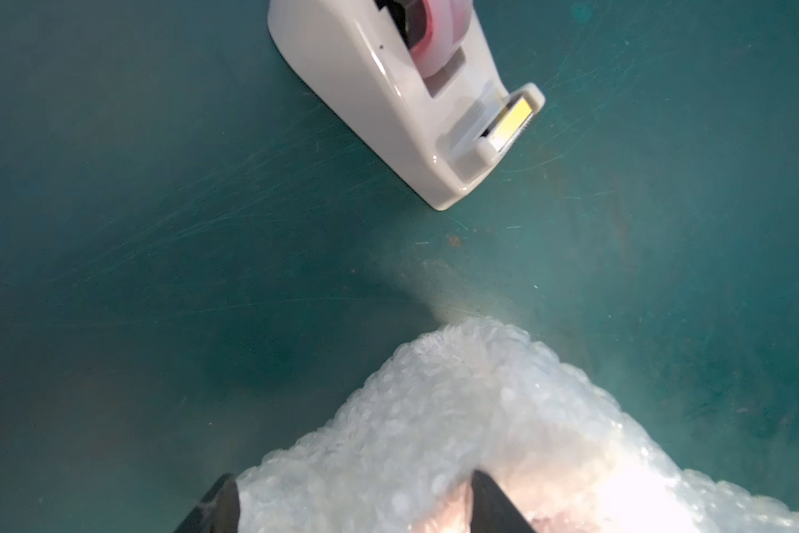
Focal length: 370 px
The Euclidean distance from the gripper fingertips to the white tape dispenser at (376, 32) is 0.119 metres.
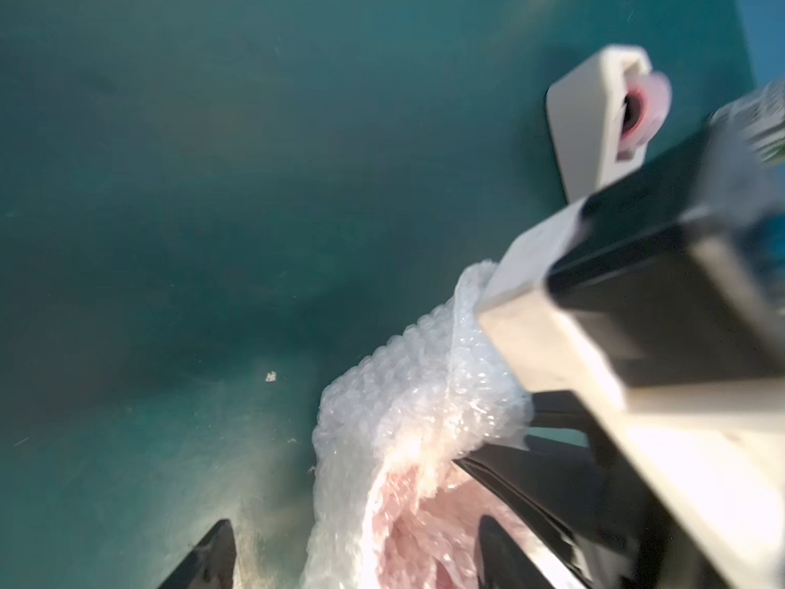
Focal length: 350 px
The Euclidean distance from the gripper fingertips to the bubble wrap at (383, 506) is 0.061 metres.
